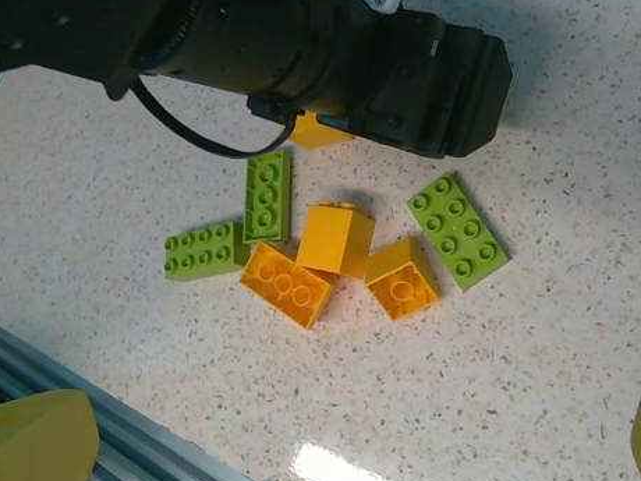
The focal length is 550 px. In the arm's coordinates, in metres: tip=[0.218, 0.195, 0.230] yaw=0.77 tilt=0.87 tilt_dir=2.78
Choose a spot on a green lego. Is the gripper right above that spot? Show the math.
Green lego: pixel (461, 237)
Where the gripper would land: (553, 393)
Offset right in the picture ≈ -0.039 m
Offset up in the picture ≈ 0.085 m
Picture right, in the arm's axes = (cos(yaw), sin(yaw)) = (cos(0.77), sin(0.77)) = (0.718, 0.696)
Picture up, in the arm's axes = (-sin(yaw), cos(yaw)) = (-0.696, 0.718)
Move = offset right × picture right + offset up × picture up = -0.039 × (0.718, 0.696) + 0.085 × (-0.696, 0.718) = (-0.087, 0.034) m
Goal = tip + move = (0.218, 0.195) + (-0.087, 0.034) = (0.131, 0.229) m
Distance to move = √((-0.087)² + 0.034²) = 0.093 m
Lined up (within 0.02 m)? 0.093 ≥ 0.02, so no
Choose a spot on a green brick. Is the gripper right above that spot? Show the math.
Green brick: pixel (205, 251)
Where the gripper would land: (553, 393)
Offset right in the picture ≈ -0.219 m
Offset up in the picture ≈ 0.096 m
Picture right, in the arm's axes = (cos(yaw), sin(yaw)) = (cos(0.77), sin(0.77)) = (0.718, 0.696)
Picture up, in the arm's axes = (-sin(yaw), cos(yaw)) = (-0.696, 0.718)
Move = offset right × picture right + offset up × picture up = -0.219 × (0.718, 0.696) + 0.096 × (-0.696, 0.718) = (-0.224, -0.083) m
Goal = tip + move = (0.218, 0.195) + (-0.224, -0.083) = (-0.006, 0.112) m
Distance to move = √((-0.224)² + (-0.083)²) = 0.239 m
Lined up (within 0.02 m)? 0.239 ≥ 0.02, so no
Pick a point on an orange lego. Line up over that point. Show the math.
Orange lego: pixel (339, 230)
Where the gripper would land: (553, 393)
Offset right in the picture ≈ -0.106 m
Offset up in the picture ≈ 0.093 m
Picture right, in the arm's axes = (cos(yaw), sin(yaw)) = (cos(0.77), sin(0.77)) = (0.718, 0.696)
Picture up, in the arm's axes = (-sin(yaw), cos(yaw)) = (-0.696, 0.718)
Move = offset right × picture right + offset up × picture up = -0.106 × (0.718, 0.696) + 0.093 × (-0.696, 0.718) = (-0.141, -0.007) m
Goal = tip + move = (0.218, 0.195) + (-0.141, -0.007) = (0.077, 0.188) m
Distance to move = √((-0.141)² + (-0.007)²) = 0.141 m
Lined up to begin with (within 0.02 m)? 0.141 ≥ 0.02, so no
